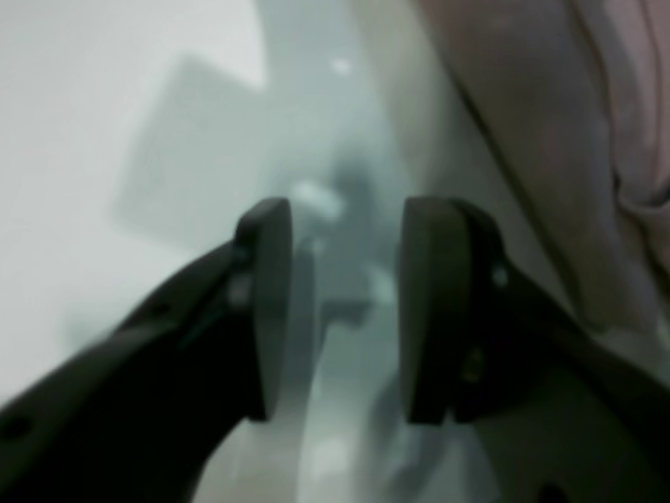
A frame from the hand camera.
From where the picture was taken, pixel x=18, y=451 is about 6 centimetres away.
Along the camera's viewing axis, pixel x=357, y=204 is 16 centimetres out.
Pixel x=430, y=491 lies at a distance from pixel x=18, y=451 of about 14 centimetres.
